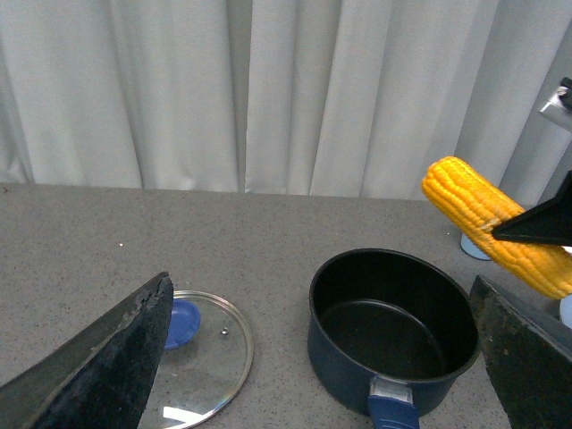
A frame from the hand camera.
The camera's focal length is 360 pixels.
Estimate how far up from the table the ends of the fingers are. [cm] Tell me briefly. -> The tips are 27.8cm up.
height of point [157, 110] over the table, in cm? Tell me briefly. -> It's 15.0cm up.
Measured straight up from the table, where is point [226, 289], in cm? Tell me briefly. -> Its height is 0.0cm.
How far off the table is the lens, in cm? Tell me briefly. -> The camera is at 35.0cm.
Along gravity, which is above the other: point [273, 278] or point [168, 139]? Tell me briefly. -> Point [168, 139] is higher.
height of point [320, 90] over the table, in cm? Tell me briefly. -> Its height is 19.9cm.
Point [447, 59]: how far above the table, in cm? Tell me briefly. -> It's 26.4cm up.
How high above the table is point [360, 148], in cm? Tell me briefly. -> Its height is 10.7cm.
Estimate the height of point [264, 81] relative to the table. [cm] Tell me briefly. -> It's 21.4cm up.
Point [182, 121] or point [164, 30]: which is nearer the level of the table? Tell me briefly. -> It's point [182, 121].
